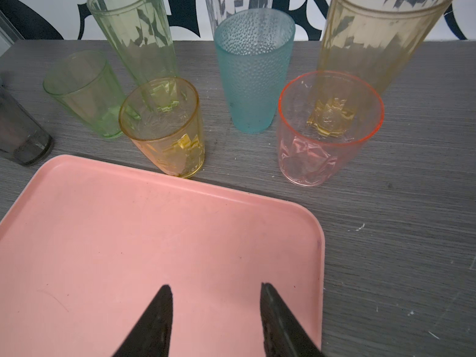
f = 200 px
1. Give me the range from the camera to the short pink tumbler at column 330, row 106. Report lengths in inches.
8.5 in
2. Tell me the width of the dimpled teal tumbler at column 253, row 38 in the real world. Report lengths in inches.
2.8 in
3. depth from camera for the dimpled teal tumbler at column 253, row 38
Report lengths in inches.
9.2 in
